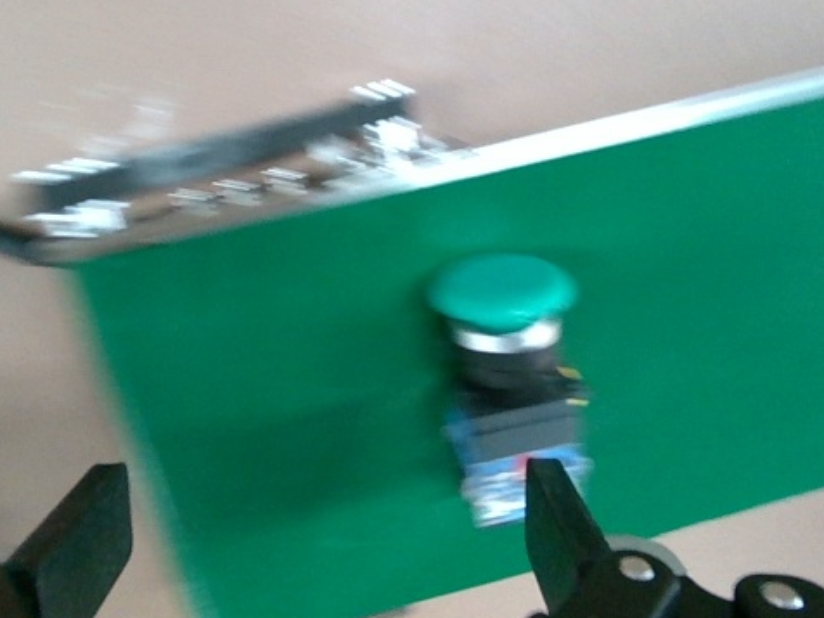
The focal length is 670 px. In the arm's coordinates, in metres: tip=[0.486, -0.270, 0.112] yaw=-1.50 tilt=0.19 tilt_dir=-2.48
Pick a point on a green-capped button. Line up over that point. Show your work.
Green-capped button: pixel (506, 371)
Spot straight below the gripper: (324, 375)
Gap right in the picture ~ 0.055 m
Gap up in the picture ~ 0.006 m
Picture right, in the arm's axes = (cos(yaw), sin(yaw)) = (cos(-1.50), sin(-1.50)) = (0.071, -0.997)
Picture up, in the arm's axes = (-sin(yaw), cos(yaw)) = (0.997, 0.071)
Move = gap right * picture right + gap up * picture up = 0.055 * (0.071, -0.997) + 0.006 * (0.997, 0.071) = (0.010, -0.054) m
Target = tip + move = (0.486, -0.270) + (0.010, -0.054) = (0.496, -0.324) m
Length of the move = sqrt(0.010**2 + (-0.054)**2) = 0.055 m
Lined up before the move (within 0.02 m)? 0.055 >= 0.02, so no
